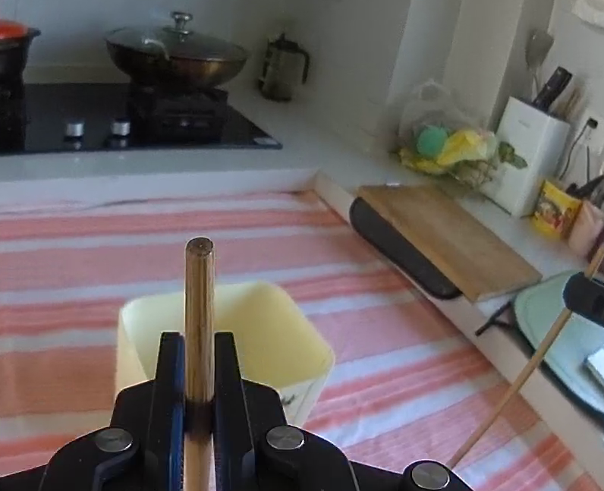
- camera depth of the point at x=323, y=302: 660 millimeters
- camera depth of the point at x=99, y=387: 430 millimeters
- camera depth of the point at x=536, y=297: 699 millimeters
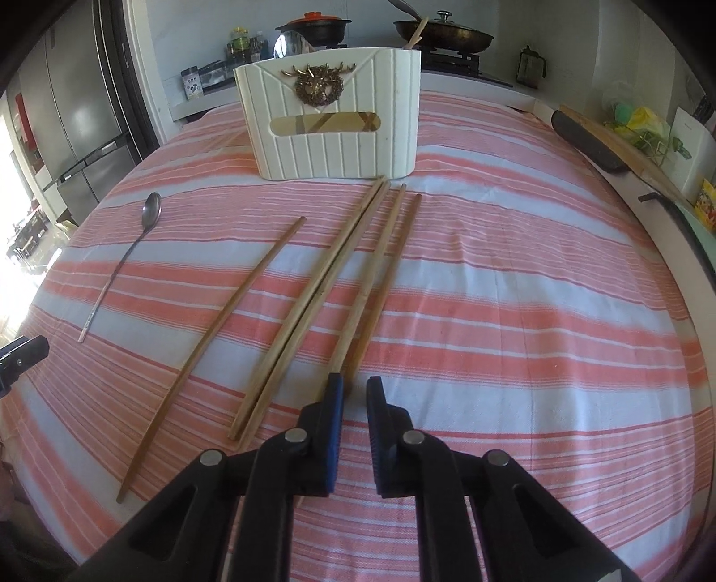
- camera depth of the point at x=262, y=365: 137 millimeters
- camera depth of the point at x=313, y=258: 180 millimeters
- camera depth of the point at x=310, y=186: 231 millimeters
